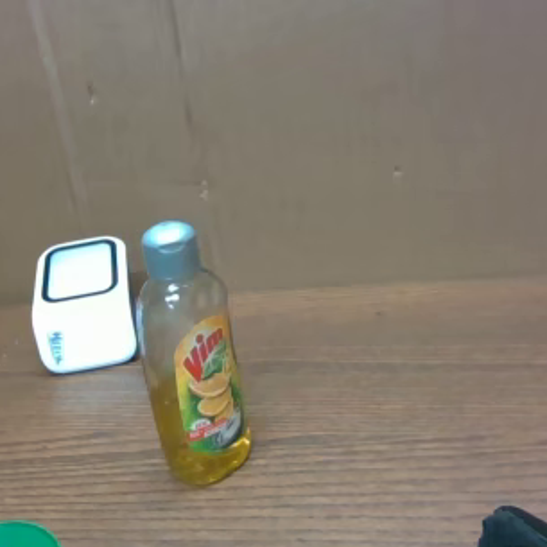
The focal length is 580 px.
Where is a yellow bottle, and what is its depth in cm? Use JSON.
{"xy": [182, 305], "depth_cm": 33.0}
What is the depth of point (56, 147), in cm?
62.2
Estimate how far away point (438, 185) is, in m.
0.545
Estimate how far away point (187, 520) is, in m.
0.347
